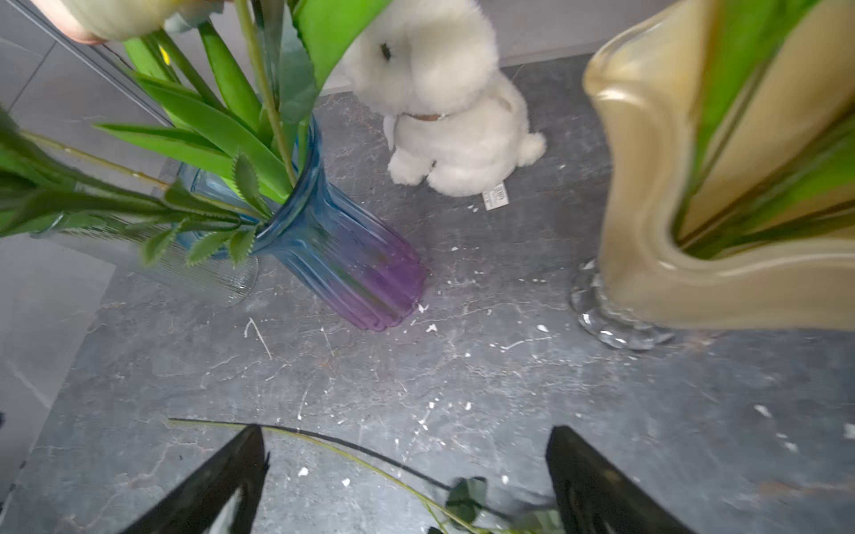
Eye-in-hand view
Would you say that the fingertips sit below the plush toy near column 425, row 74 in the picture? Yes.
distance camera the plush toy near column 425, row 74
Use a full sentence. The plush toy near column 425, row 74 lies at roughly 8.3 in from the camera.
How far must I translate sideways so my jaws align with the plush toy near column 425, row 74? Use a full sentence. Laterally, the plush toy near column 425, row 74 lies away from the gripper tips by 0.3 in to the right.
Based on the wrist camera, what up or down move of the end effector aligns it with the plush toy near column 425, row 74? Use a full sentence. In the wrist view, the vertical jog that puts the tool tip in line with the plush toy near column 425, row 74 is 4.2 in up.
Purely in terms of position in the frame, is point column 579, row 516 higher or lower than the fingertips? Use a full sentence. In the frame, point column 579, row 516 appears lower than the fingertips.
